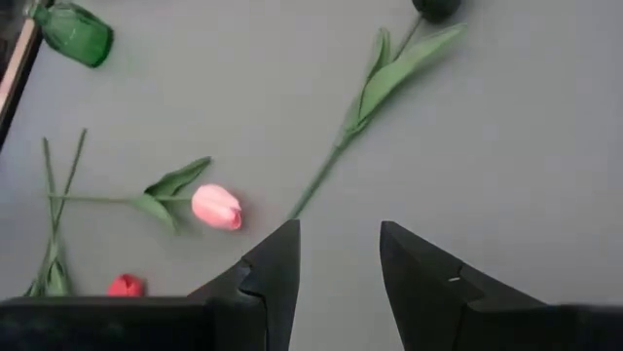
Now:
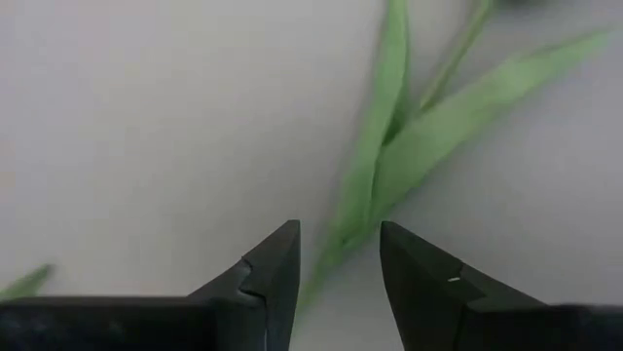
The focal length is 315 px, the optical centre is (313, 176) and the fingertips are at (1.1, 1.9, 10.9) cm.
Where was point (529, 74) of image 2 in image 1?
[428, 47]
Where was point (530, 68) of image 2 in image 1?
[429, 44]
